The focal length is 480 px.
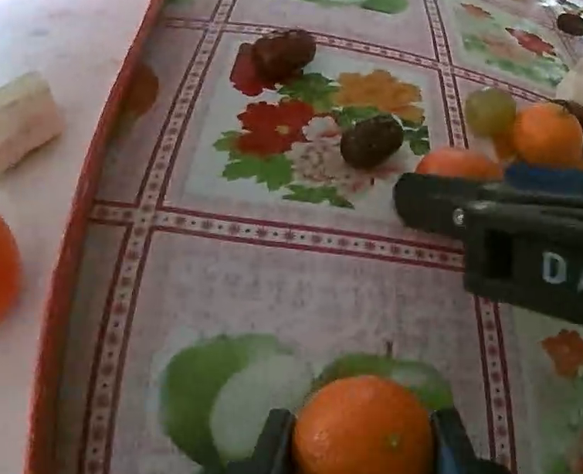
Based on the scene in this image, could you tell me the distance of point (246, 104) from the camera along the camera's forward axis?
0.636ft

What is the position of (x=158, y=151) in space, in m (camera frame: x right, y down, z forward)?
(-0.051, -0.033, 0.173)

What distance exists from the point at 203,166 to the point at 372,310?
80mm

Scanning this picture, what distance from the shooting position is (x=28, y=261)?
0.451 ft

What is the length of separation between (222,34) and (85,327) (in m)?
0.16

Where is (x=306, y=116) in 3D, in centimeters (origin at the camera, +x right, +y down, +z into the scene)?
(0.6, -5.1, 19.6)

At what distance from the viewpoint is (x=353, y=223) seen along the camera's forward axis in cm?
16.8

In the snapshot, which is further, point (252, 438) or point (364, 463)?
point (252, 438)

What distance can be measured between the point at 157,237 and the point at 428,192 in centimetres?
8.8

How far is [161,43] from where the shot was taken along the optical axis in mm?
213

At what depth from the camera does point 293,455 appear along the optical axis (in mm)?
102

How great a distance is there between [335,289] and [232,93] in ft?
0.32

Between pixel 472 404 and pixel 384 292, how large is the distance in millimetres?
47

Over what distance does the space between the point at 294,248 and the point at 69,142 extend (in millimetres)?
97

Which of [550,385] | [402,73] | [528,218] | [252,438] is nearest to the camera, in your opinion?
[528,218]

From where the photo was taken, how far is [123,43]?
20.5 centimetres

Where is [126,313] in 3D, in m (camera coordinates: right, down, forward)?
(-0.050, 0.022, 0.136)

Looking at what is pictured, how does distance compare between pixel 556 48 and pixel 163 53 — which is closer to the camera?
pixel 163 53

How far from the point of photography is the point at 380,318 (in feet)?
0.49

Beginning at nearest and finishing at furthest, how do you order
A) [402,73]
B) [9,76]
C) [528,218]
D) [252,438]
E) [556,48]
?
[528,218]
[252,438]
[9,76]
[402,73]
[556,48]

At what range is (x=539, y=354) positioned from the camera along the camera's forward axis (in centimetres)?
14.9

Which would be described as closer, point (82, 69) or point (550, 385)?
point (550, 385)

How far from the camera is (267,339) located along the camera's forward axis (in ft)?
0.46
